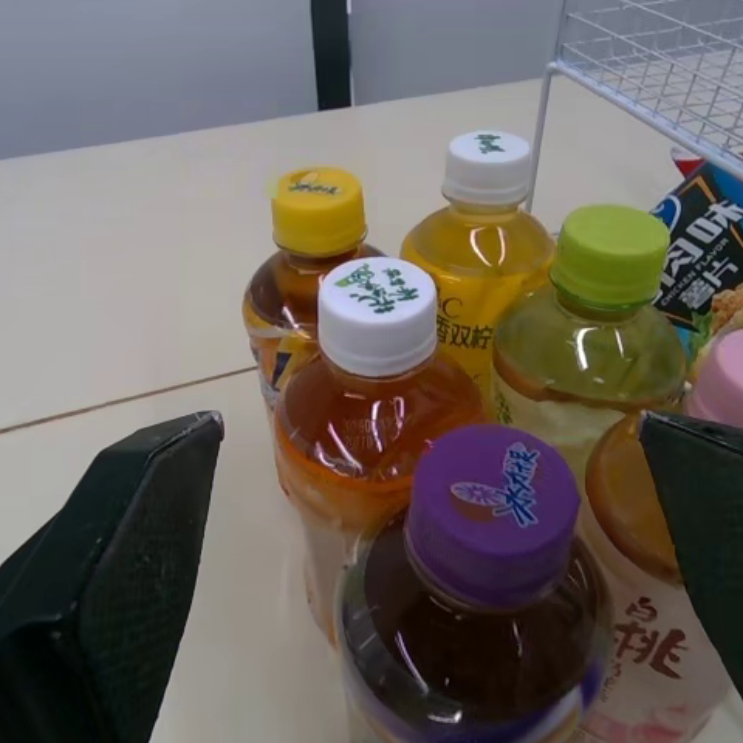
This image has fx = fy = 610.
Compared with 0.05 metres, is the green cap at (610, 246) wider?
Answer: nope
The spot occupied by the green cap at (610, 246) is where the white cap at (375, 301) needs to end up; what move in the camera's left/right, up/down and forward/back directions gets it there?
Answer: right by 0.062 metres; up by 0.016 metres; forward by 0.016 metres
Is the white cap at (375, 301) wider than 0.04 metres across?
Answer: nope
